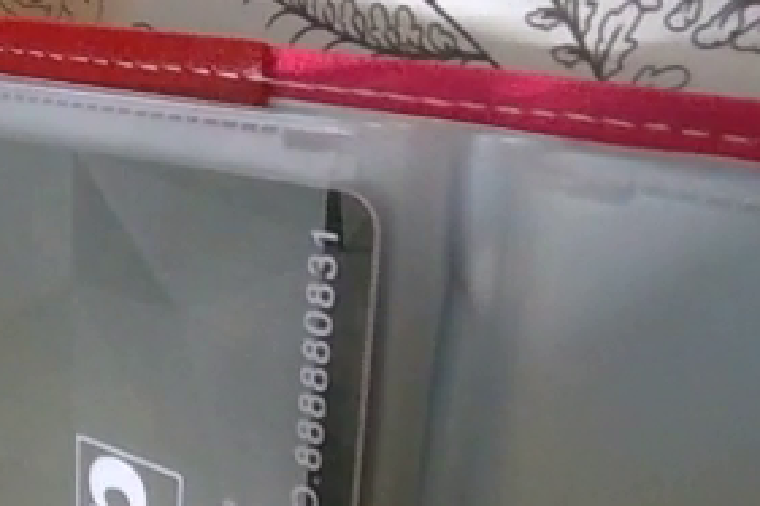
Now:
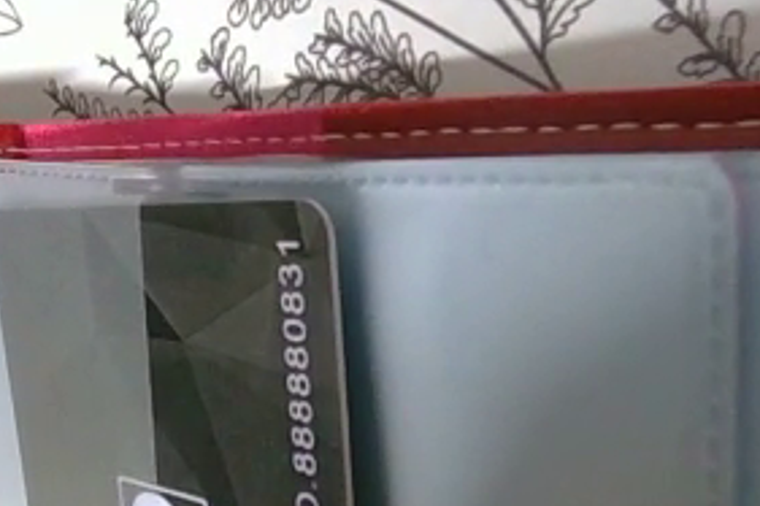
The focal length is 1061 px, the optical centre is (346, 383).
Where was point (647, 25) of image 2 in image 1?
out of view
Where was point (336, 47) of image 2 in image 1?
out of view
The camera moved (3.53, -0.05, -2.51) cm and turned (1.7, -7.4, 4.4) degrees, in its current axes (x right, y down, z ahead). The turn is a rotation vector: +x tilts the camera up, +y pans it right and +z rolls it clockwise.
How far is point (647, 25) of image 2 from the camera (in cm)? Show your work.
Match in image 1: out of view, so can't triangulate
Depth ≈ 7.8 cm
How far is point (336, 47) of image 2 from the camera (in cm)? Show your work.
Match in image 1: out of view, so can't triangulate
Depth ≈ 9.6 cm
